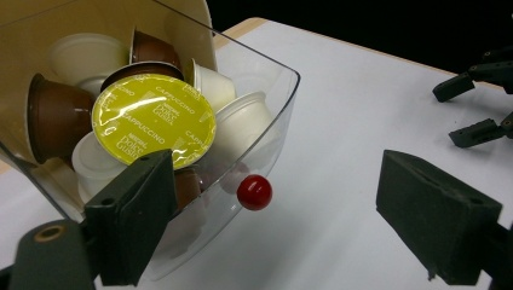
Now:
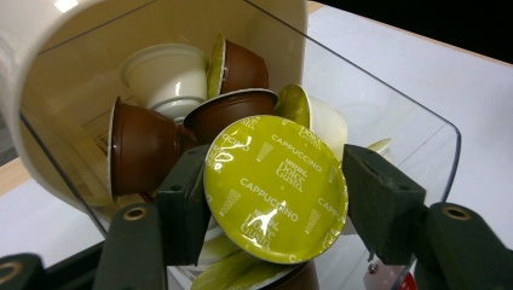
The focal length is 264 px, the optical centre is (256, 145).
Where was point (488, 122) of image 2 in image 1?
[400, 109]
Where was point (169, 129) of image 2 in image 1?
[84, 99]
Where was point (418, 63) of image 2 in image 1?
[345, 65]
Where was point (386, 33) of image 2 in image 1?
[320, 41]
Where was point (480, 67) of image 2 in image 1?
[396, 66]
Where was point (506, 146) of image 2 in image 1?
[413, 127]
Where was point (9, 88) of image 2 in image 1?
out of view
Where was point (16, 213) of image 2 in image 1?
out of view
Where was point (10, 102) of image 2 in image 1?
out of view
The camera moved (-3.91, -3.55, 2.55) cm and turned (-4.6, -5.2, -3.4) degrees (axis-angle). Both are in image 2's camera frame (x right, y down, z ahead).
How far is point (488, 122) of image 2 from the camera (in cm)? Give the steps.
Match in image 1: (400, 109)
Lens distortion: small
Without the rotation = (400, 109) rotated by (4.6, 5.2, 3.4) degrees = (438, 94)
Disparity in x = 438 − 488 = -50 px
Pixels from centre = 438 − 256 = 182 px
Depth = (focal length × move right − pixels from centre × move ahead) / disparity = (264 × (-3.91) − 182 × 2.55) / (-50) = (-1032.24 − 464.1) / (-50) = -1496.34 / (-50) = 29.9 cm
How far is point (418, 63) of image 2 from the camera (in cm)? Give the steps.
Match in image 1: (345, 65)
Lens distortion: small
Without the rotation = (345, 65) rotated by (4.6, 5.2, 3.4) degrees = (381, 44)
Disparity in x = 381 − 418 = -37 px
Pixels from centre = 381 − 256 = 125 px
Depth = (focal length × move right − pixels from centre × move ahead) / disparity = (264 × (-3.91) − 125 × 2.55) / (-37) = (-1032.24 − 318.75) / (-37) = -1350.99 / (-37) = 36.5 cm
